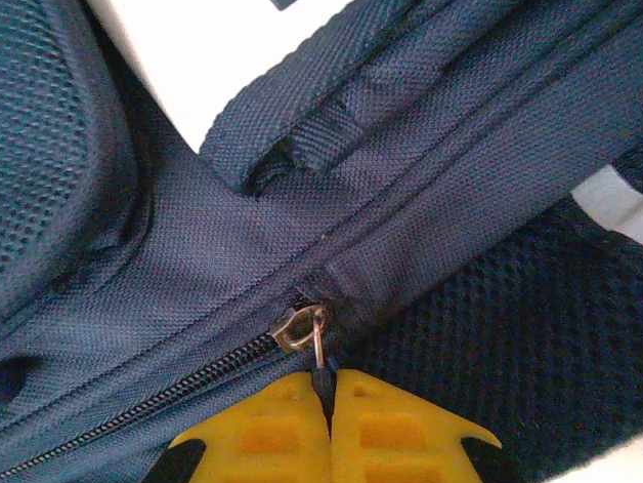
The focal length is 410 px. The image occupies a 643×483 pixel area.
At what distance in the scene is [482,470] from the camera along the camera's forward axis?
0.178ft

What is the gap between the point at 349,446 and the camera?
61 millimetres

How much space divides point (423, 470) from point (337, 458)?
1.2cm

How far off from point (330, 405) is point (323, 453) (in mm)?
17

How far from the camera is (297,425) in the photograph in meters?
0.068

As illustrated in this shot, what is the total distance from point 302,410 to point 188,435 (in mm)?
19

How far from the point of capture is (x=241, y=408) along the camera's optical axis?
2.86 inches

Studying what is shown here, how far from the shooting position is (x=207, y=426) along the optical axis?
0.067 metres

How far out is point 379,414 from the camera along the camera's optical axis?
7.0 centimetres

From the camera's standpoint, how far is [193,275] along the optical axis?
9.7 centimetres

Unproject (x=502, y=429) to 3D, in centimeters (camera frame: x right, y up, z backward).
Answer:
(4.5, -4.7, -9.9)

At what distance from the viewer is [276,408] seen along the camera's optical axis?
0.238 ft

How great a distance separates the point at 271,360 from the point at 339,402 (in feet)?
0.113

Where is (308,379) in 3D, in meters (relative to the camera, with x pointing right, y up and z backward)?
(-0.003, -0.029, -0.085)

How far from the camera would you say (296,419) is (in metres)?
0.069

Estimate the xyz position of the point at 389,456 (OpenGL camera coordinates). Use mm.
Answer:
(10, -31, -58)
